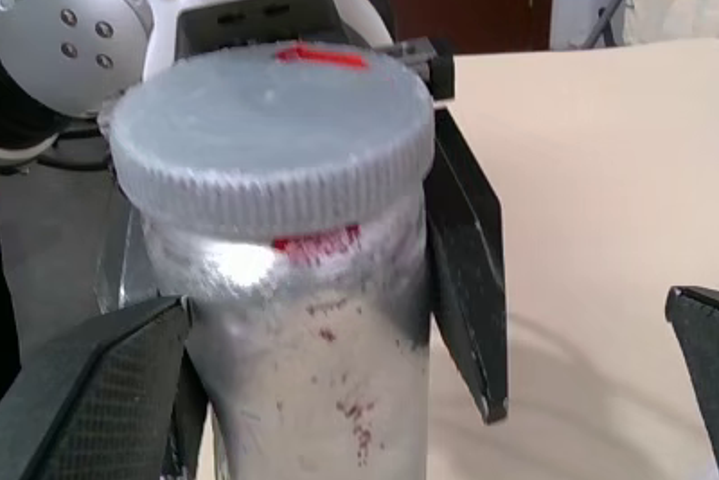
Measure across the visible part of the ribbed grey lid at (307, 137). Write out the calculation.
Real size ≈ 4.3 cm
Endpoints: (114, 157), (431, 125)
Size in the image = √((431 - 114)² + (157 - 125)²) = 319 px
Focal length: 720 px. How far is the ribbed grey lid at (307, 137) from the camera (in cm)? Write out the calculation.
Distance = focal length × real size / size in the image = 720 × 4.3 / 319 = 9.7 cm
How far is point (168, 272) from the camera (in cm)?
10.1
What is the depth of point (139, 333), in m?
0.08
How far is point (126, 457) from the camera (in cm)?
7.7
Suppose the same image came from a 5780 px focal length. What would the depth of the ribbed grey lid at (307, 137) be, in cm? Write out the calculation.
Distance = focal length × real size / size in the image = 5780 × 4.3 / 319 = 77.9 cm
